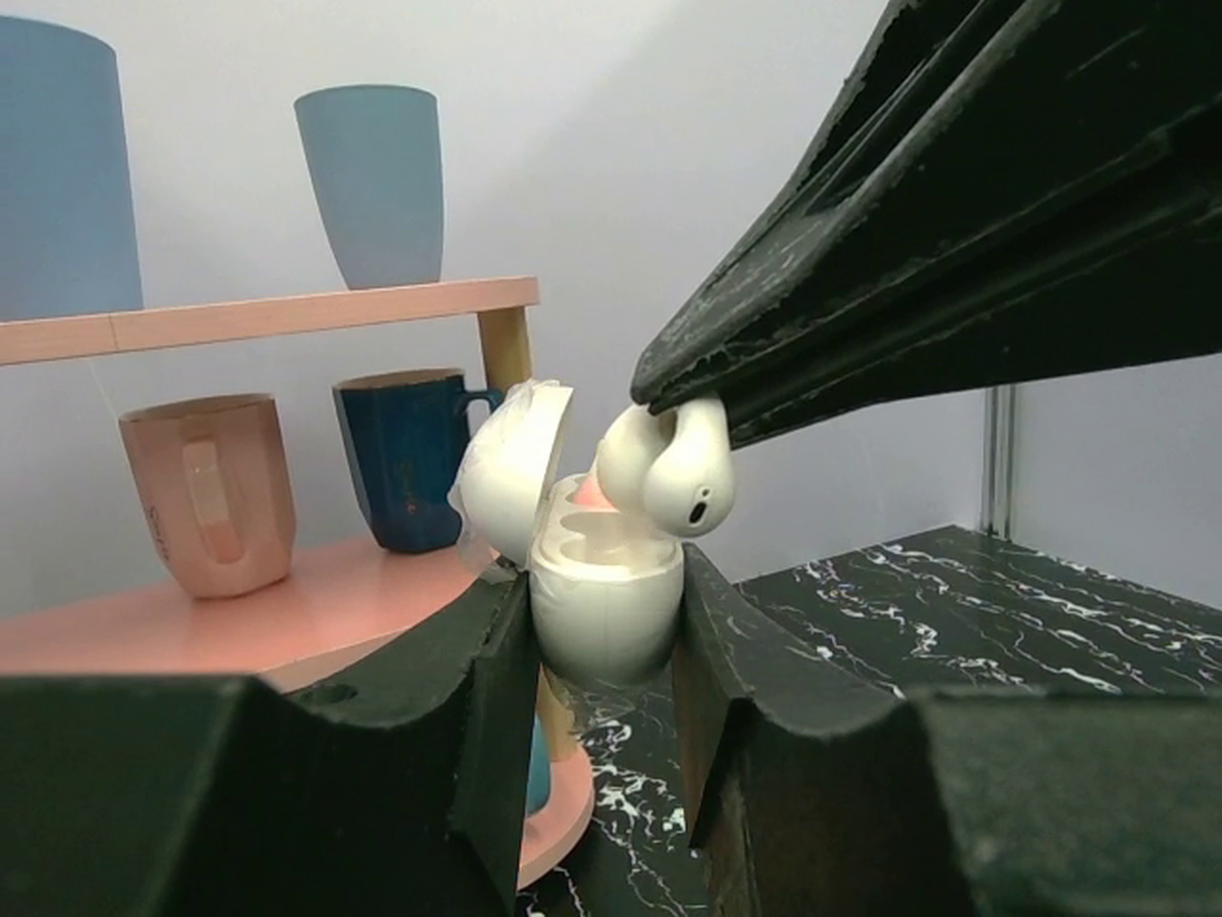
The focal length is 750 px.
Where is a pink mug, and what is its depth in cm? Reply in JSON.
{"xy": [210, 469], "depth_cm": 39.0}
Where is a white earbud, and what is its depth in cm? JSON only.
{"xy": [663, 467], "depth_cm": 10.1}
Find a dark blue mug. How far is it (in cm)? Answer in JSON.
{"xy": [405, 428], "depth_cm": 44.8}
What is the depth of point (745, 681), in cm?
8.2
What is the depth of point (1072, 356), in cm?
9.0
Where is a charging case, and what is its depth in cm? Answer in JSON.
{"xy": [604, 568], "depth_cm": 10.7}
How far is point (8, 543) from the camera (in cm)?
59.2
